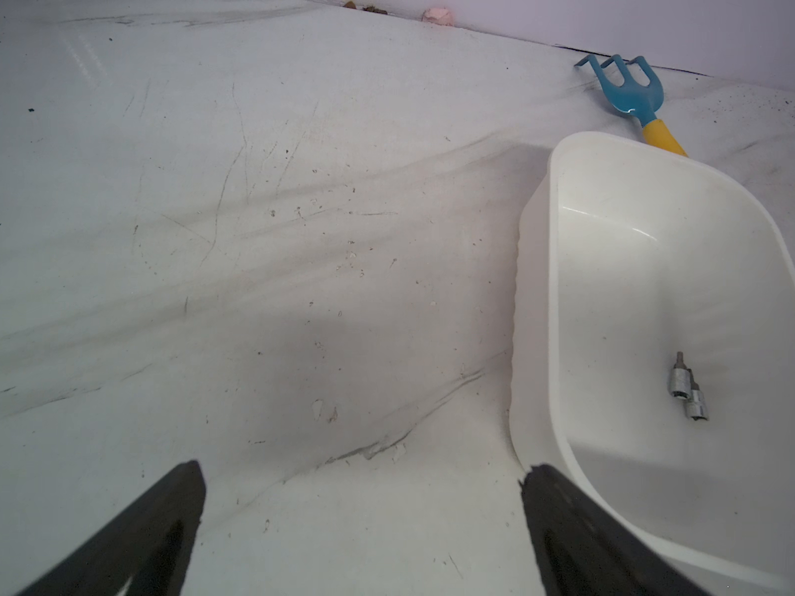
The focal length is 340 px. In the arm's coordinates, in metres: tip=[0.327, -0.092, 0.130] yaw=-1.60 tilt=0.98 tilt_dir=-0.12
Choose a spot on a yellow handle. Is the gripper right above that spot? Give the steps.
Yellow handle: at (656, 131)
Spot straight below the gripper: (344, 487)
Error right in the picture ≈ 0.301 m
Error up in the picture ≈ 0.290 m
Picture right, in the arm's axes = (cos(yaw), sin(yaw)) = (cos(-1.60), sin(-1.60)) = (-0.029, -1.000)
Picture up, in the arm's axes = (-sin(yaw), cos(yaw)) = (1.000, -0.029)
Move = error right × picture right + error up × picture up = 0.301 × (-0.029, -1.000) + 0.290 × (1.000, -0.029) = (0.281, -0.309) m
Goal = tip + move = (0.327, -0.092) + (0.281, -0.309) = (0.608, -0.401) m
Distance to move = √(0.281² + (-0.309)²) = 0.418 m
Lined up (within 0.02 m)? 0.418 ≥ 0.02, so no
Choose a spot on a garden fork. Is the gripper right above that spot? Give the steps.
Garden fork: at (636, 100)
Spot straight below the gripper: (344, 487)
Error right in the picture ≈ 0.293 m
Error up in the picture ≈ 0.330 m
Picture right, in the arm's axes = (cos(yaw), sin(yaw)) = (cos(-1.60), sin(-1.60)) = (-0.029, -1.000)
Picture up, in the arm's axes = (-sin(yaw), cos(yaw)) = (1.000, -0.029)
Move = error right × picture right + error up × picture up = 0.293 × (-0.029, -1.000) + 0.330 × (1.000, -0.029) = (0.322, -0.303) m
Goal = tip + move = (0.327, -0.092) + (0.322, -0.303) = (0.649, -0.395) m
Distance to move = √(0.322² + (-0.303)²) = 0.442 m
Lined up (within 0.02 m)? 0.442 ≥ 0.02, so no
